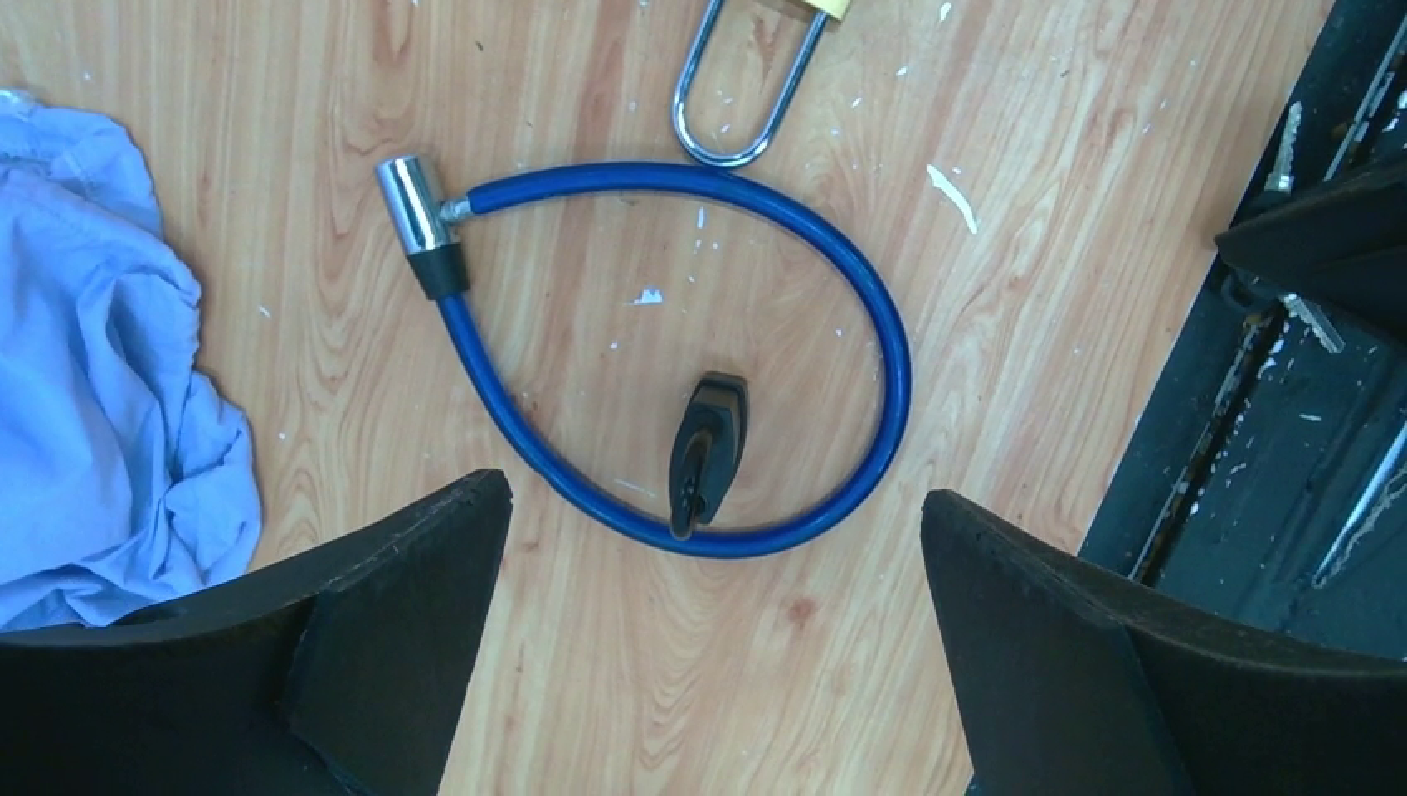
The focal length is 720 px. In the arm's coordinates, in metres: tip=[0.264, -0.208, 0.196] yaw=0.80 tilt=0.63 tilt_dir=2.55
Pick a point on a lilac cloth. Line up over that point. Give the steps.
Lilac cloth: pixel (130, 496)
Where the gripper would land: (771, 346)
Offset right in the picture: about -0.301 m
Offset up in the picture: about -0.076 m
Picture right, in the arm's axes = (cos(yaw), sin(yaw)) = (cos(0.80), sin(0.80)) = (0.697, 0.717)
Picture up, in the arm's axes = (-sin(yaw), cos(yaw)) = (-0.717, 0.697)
Move = offset right * picture right + offset up * picture up = -0.301 * (0.697, 0.717) + (-0.076) * (-0.717, 0.697) = (-0.155, -0.269) m
Target = tip + move = (0.264, -0.208) + (-0.155, -0.269) = (0.109, -0.477) m
Length of the move = sqrt((-0.155)^2 + (-0.269)^2) = 0.310 m
Lined up to begin with (within 0.02 m)? 0.310 >= 0.02, so no
